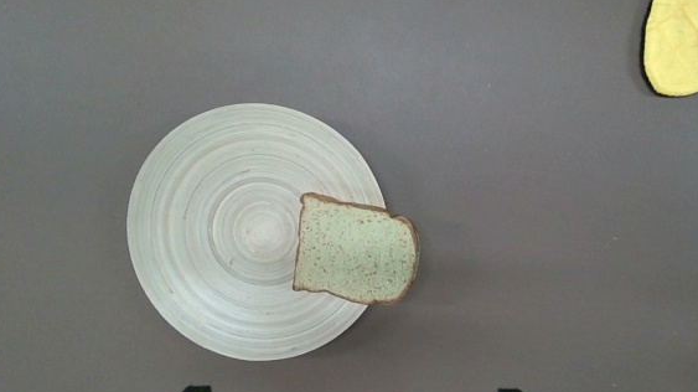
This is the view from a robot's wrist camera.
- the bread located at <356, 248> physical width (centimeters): 14.1
